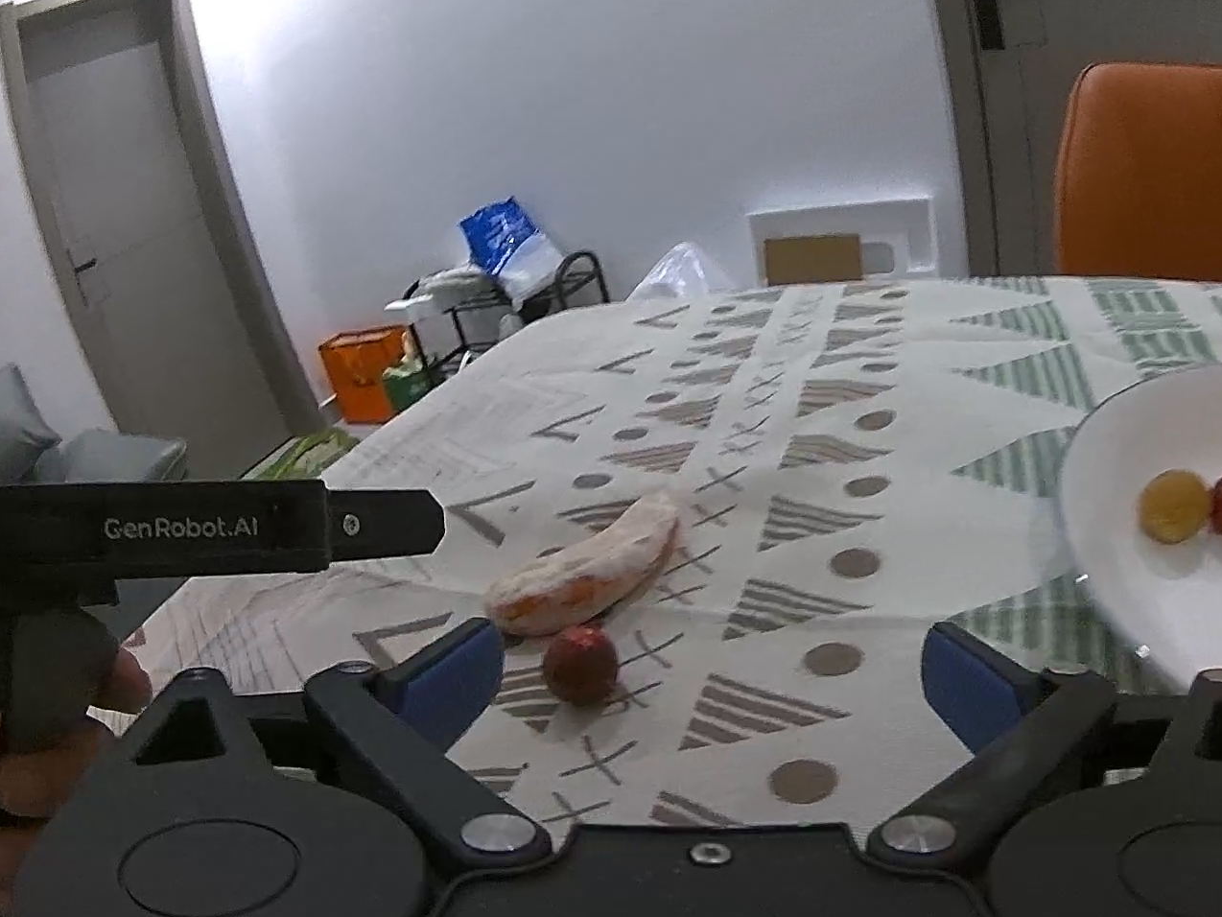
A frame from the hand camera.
**Looking at the picture, what's the actual width of the small red fruit at (580, 665)? Give it in centimetres. Number only.**
2.5

**How far away does the small red fruit at (580, 665) sit from the point where this was shot? Give it in centimetres. Number only.**
21.4

**In the actual world, the white plate at (1113, 436) is how far from the small red fruit at (580, 665)? Give it in centimetres. Number only.**
19.9

